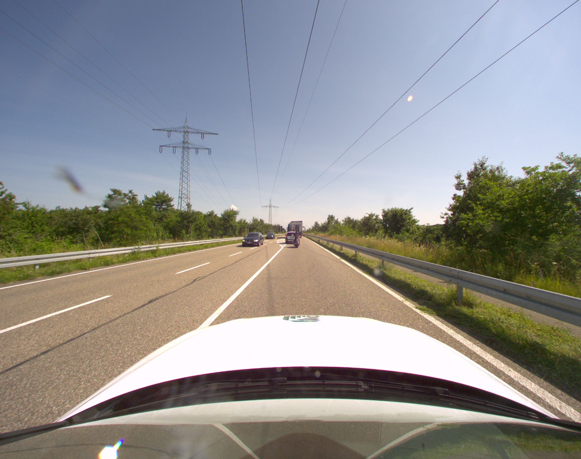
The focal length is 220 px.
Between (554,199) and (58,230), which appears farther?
(58,230)

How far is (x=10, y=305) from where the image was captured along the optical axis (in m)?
5.00

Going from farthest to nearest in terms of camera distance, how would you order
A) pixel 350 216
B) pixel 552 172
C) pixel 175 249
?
1. pixel 350 216
2. pixel 175 249
3. pixel 552 172

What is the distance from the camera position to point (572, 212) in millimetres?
7027

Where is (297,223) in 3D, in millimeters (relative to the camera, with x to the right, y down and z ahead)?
(1794, -1423, 52576)

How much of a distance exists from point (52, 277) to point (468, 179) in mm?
26784

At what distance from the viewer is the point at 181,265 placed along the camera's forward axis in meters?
10.7

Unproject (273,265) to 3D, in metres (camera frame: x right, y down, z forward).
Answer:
(-0.71, 1.60, 9.96)

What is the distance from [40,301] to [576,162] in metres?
16.8

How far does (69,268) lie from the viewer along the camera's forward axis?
9.31m

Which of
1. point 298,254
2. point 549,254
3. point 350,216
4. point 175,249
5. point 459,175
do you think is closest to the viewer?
point 549,254

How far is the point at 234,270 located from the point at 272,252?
23.5ft

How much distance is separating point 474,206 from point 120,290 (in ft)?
55.9

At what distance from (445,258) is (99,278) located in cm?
1378

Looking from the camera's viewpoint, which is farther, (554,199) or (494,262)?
(554,199)

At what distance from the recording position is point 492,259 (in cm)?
810

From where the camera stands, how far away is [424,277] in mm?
7583

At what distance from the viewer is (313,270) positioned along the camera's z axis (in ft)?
27.9

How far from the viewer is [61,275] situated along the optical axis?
8604 mm

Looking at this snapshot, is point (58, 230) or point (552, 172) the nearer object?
point (552, 172)

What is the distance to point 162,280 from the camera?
727 cm

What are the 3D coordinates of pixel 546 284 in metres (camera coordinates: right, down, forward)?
(6.68, 1.42, 5.62)

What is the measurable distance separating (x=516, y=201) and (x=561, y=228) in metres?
1.68
